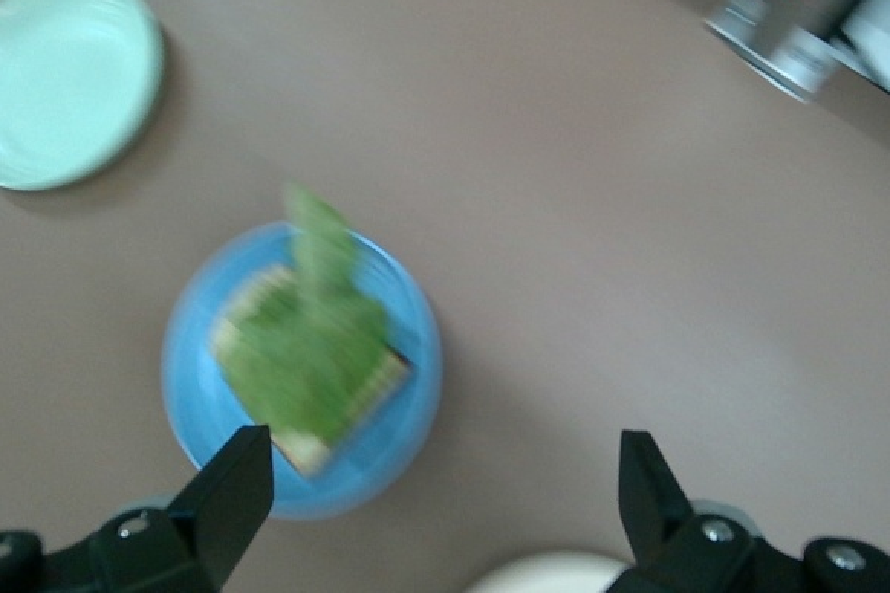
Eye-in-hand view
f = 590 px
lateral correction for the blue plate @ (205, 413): left
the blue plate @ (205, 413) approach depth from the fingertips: 24.7 cm
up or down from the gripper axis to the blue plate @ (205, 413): down
